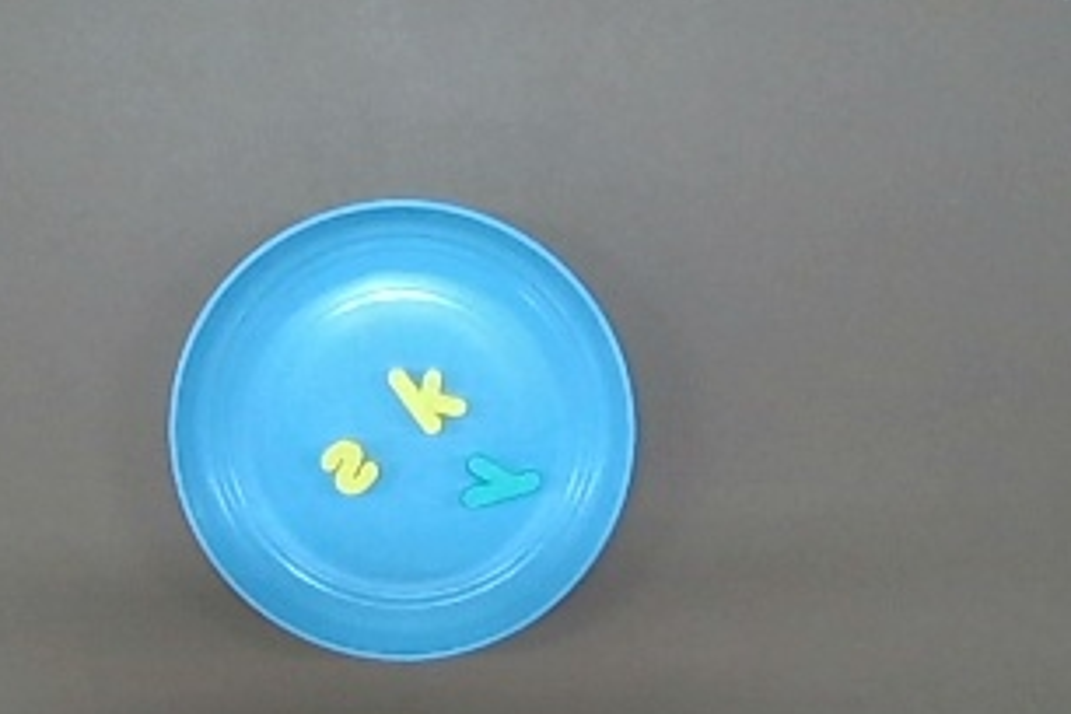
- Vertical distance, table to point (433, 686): 0.0 inches
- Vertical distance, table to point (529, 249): 1.1 inches
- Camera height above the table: 23.5 inches
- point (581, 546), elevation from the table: 0.9 inches
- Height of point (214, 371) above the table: 0.7 inches
